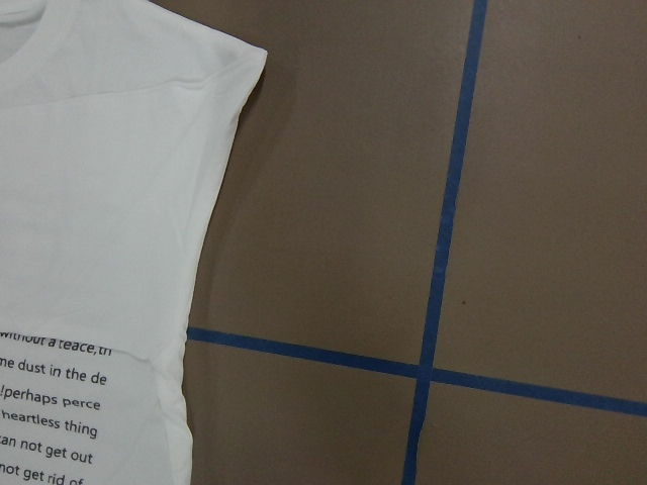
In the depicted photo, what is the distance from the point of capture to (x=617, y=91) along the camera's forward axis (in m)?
0.34

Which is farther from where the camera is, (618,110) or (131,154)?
(131,154)

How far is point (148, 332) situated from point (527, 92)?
346 millimetres

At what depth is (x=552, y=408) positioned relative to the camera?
341 millimetres

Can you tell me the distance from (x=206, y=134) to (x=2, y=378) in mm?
263

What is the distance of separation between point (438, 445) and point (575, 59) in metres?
0.31

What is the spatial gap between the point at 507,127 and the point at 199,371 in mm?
303

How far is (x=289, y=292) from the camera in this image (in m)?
0.36

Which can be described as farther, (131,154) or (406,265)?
(131,154)

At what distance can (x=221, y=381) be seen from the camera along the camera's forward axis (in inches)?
14.49

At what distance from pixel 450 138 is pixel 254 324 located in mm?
208

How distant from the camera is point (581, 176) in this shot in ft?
1.13

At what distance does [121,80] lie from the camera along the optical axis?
1.269ft

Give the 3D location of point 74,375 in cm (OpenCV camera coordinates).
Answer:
(-20.3, 10.9, 37.8)

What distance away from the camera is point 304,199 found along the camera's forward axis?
36.6 centimetres

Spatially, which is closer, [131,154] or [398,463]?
[398,463]

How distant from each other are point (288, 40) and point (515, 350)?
295 mm

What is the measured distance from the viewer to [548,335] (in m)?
0.34

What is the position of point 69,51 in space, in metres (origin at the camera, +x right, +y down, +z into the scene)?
(-0.216, -0.161, 0.393)

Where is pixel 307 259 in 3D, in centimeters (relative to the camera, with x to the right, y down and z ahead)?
(-1.3, 1.4, 36.4)

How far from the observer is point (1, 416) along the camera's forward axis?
384 millimetres
